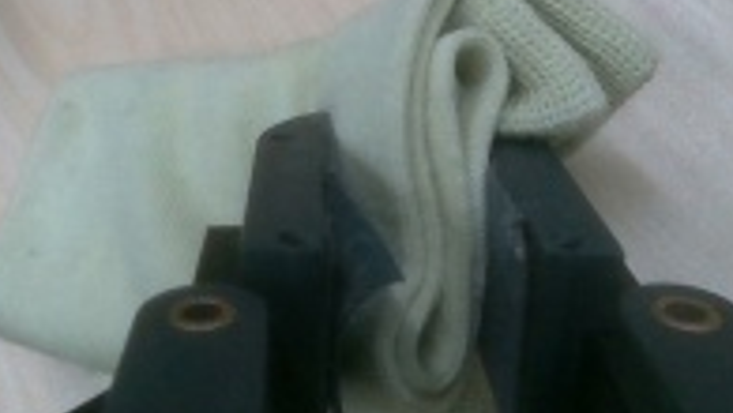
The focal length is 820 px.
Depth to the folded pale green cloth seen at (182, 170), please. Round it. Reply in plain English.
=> Approximately 11 centimeters.
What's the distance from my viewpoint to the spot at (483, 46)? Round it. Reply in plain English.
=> I'd estimate 9 centimeters.
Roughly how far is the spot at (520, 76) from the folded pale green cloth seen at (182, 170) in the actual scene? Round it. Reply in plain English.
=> About 5 centimeters apart.
